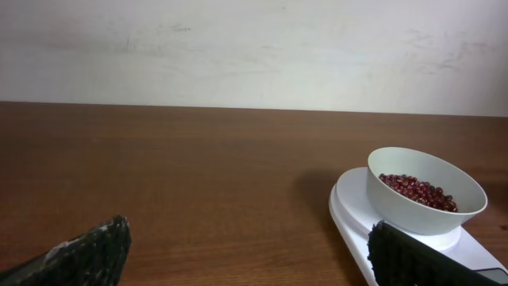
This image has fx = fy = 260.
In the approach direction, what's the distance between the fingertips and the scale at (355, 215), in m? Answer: 0.156m forward.
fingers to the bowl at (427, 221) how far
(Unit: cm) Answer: Looks like 23.5cm.
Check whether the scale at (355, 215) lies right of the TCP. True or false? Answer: true
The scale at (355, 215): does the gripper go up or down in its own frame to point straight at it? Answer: You'd move down.
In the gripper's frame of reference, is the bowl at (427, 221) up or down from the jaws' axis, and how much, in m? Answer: You'd move 0.107m down.
